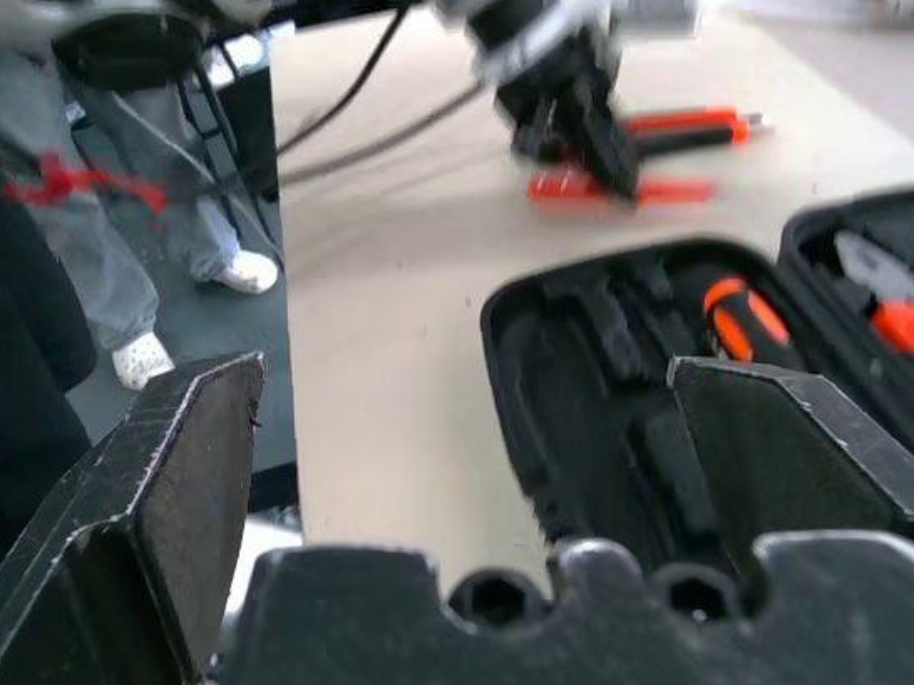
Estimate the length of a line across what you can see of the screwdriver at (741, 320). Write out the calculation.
Physical size ≈ 2.7 cm
Edge pixels: (718, 339), (766, 302)
Apparent size = sqrt((766 - 718)^2 + (339 - 302)^2) = 61 px
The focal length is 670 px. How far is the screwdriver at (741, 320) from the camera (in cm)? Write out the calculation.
Distance = focal length * physical size / apparent size = 670 * 2.7 / 61 = 29.7 cm
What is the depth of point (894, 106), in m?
0.420
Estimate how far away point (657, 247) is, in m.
0.319
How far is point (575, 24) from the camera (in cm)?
31.5
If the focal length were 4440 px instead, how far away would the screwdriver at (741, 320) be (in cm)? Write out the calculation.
Distance = focal length * physical size / apparent size = 4440 * 2.7 / 61 = 196.5 cm
